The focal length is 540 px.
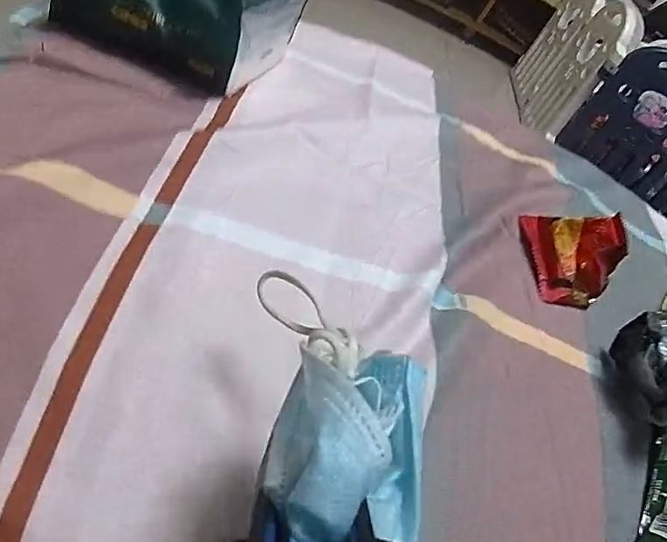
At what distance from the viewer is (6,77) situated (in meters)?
0.269

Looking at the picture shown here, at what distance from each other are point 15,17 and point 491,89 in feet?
6.037

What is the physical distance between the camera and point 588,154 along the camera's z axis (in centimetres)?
147.9

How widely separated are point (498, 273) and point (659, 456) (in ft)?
0.508

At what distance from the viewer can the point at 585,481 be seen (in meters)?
0.246

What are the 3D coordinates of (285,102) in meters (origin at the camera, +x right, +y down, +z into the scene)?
(-0.030, -0.113, 0.345)

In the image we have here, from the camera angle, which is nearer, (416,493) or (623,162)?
(416,493)

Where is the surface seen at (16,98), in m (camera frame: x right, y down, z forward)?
(-0.178, -0.108, 0.260)

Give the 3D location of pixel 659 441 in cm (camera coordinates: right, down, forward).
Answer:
(21.0, 9.8, 28.3)

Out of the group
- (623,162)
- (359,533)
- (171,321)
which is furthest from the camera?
(623,162)

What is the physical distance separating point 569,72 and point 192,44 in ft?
5.117

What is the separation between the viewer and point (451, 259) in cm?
30.7

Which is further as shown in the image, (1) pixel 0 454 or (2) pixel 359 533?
(1) pixel 0 454

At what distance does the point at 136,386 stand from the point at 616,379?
289 mm

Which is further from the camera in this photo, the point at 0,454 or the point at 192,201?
the point at 192,201

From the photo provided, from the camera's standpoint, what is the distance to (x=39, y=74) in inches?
11.04

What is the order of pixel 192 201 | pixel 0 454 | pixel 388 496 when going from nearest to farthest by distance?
pixel 388 496 → pixel 0 454 → pixel 192 201

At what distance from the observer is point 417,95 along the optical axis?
16.99 inches

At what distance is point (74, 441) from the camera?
0.165 metres

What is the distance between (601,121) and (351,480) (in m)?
1.582

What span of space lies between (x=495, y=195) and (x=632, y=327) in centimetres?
13.5

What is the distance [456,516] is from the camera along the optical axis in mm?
204

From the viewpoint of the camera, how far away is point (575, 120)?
141.4 centimetres
